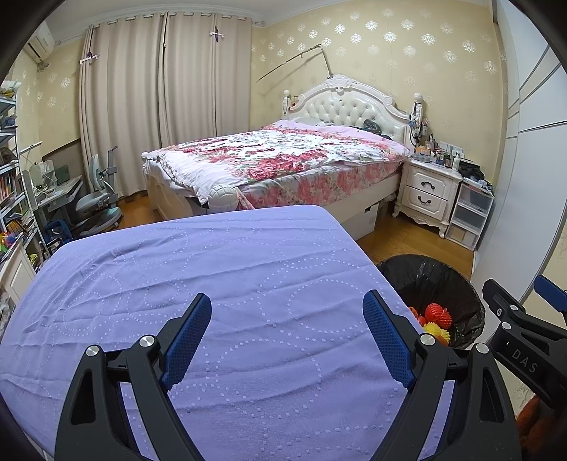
Which one is more in the foreground, the spot at pixel <221, 344> or the spot at pixel <226, 126>? Reply in plain English. Answer: The spot at pixel <221, 344>, it seems.
What margin of depth does the spot at pixel <211, 105> have over the spot at pixel <110, 314>? Roughly is fine. Reply in plain English. Answer: By about 7 ft.
Is the spot at pixel <211, 88> farther from the camera than the spot at pixel <355, 234>, or is it the other way around? Reply in plain English. Answer: The spot at pixel <211, 88> is further.
dist the spot at pixel <221, 344> to the spot at pixel <211, 105>? Roughly is fine. Reply in plain English. Answer: The distance is about 10 ft.
camera to the spot at pixel <454, 138> distance pls
Roughly is fine. Reply in plain English. Answer: It's 5 ft away.
